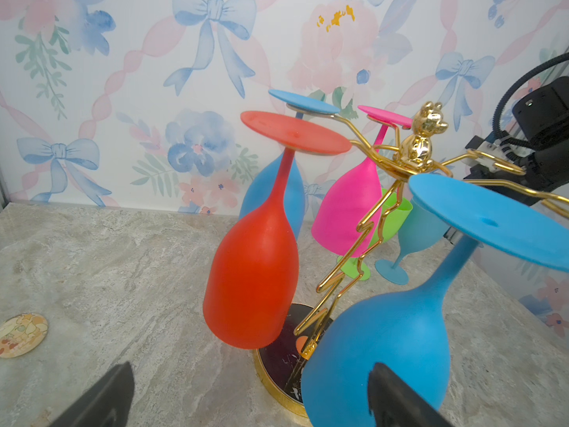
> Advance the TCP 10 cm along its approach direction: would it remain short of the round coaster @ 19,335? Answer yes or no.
Yes
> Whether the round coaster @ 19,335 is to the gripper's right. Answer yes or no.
No
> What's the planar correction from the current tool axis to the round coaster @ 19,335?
Left: 28.5 cm, then down: 17.3 cm
